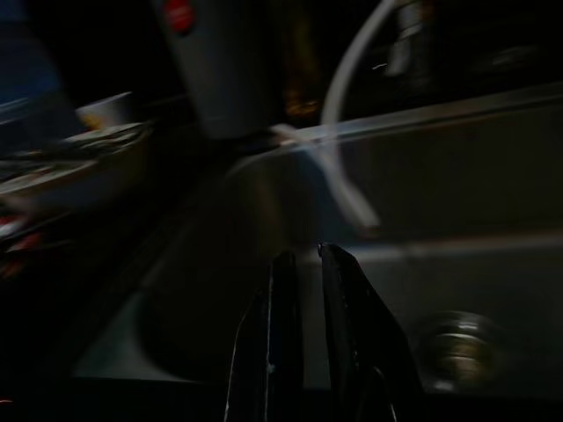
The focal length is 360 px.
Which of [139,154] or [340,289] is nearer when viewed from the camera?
[340,289]

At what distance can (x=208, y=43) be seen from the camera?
421 millimetres

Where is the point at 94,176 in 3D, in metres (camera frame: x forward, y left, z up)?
(0.323, 0.169, 0.026)

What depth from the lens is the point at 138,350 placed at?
0.225m

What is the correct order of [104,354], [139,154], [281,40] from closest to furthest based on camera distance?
[104,354] → [139,154] → [281,40]

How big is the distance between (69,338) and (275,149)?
1.059 ft

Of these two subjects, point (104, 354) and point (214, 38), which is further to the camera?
point (214, 38)

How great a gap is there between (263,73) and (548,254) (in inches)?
16.16

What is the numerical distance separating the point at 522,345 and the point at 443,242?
146 millimetres

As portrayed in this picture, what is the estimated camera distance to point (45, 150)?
0.368m

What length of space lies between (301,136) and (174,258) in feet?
0.767

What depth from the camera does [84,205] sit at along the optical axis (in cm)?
33.1

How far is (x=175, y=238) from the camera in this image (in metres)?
0.332

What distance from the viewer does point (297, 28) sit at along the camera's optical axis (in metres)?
0.444

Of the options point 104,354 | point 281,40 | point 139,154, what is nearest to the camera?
point 104,354

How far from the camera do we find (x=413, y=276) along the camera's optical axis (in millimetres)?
444

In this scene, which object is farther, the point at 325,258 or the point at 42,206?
the point at 42,206

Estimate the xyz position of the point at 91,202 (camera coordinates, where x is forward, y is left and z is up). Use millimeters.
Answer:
(335, 177, 2)

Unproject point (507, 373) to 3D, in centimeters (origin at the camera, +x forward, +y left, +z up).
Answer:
(34.5, -22.2, -16.5)

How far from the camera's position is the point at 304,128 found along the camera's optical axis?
18.56 inches

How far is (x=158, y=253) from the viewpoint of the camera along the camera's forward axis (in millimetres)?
311

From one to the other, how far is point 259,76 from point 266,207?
0.553 feet

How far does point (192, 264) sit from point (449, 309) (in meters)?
0.293
